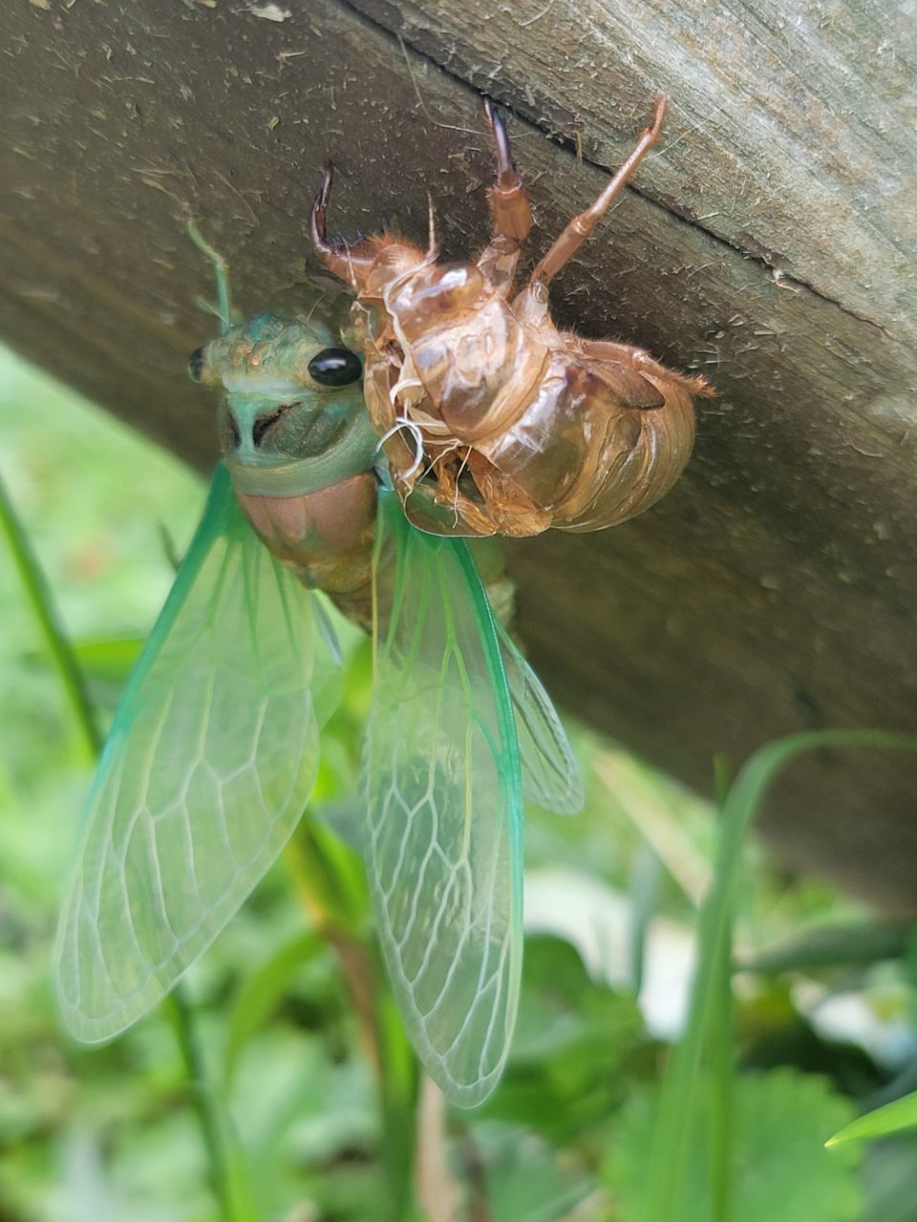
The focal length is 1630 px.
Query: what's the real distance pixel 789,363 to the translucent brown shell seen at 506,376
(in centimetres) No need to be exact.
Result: 2
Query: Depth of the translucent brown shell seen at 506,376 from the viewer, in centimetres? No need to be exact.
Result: 11
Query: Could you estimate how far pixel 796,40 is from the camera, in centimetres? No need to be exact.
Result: 10
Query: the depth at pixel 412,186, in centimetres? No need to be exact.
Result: 10
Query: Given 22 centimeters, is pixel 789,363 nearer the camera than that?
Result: yes
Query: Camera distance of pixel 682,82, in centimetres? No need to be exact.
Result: 10
